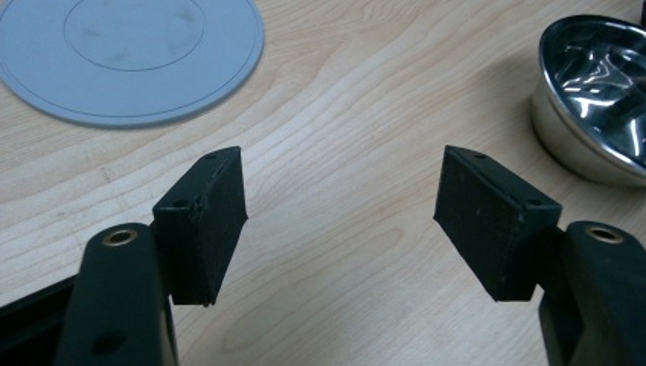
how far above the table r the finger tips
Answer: 7.3 cm
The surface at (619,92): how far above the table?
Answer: 1.6 cm
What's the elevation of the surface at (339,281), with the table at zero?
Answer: 0.0 cm
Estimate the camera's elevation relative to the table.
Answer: 16.4 cm
